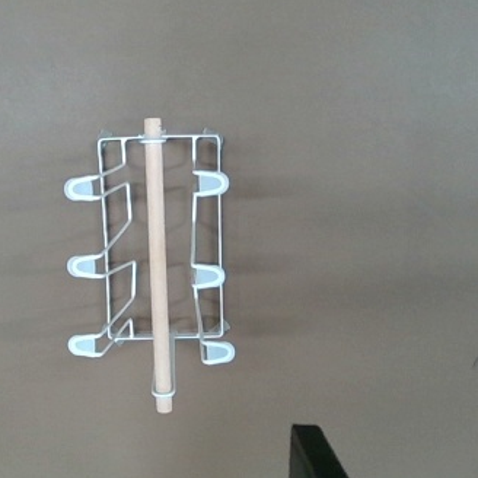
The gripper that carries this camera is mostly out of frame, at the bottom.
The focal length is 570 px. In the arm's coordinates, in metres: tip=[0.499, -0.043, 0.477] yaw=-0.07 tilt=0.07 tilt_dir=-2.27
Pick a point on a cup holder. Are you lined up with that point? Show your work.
Cup holder: pixel (152, 255)
Where the gripper would land: (161, 268)
Gap right in the picture: about -0.008 m
Gap up in the picture: about 0.010 m
Picture right, in the arm's axes = (cos(yaw), sin(yaw)) = (cos(-0.07), sin(-0.07)) = (0.998, -0.070)
Picture up, in the arm's axes = (-sin(yaw), cos(yaw)) = (0.070, 0.998)
Move = gap right * picture right + gap up * picture up = -0.008 * (0.998, -0.070) + 0.010 * (0.070, 0.998) = (-0.007, 0.011) m
New position = tip + move = (0.499, -0.043) + (-0.007, 0.011) = (0.492, -0.032) m
Length of the move = sqrt((-0.007)^2 + 0.011^2) = 0.013 m
Lined up (within 0.02 m)? 0.013 < 0.02, so yes
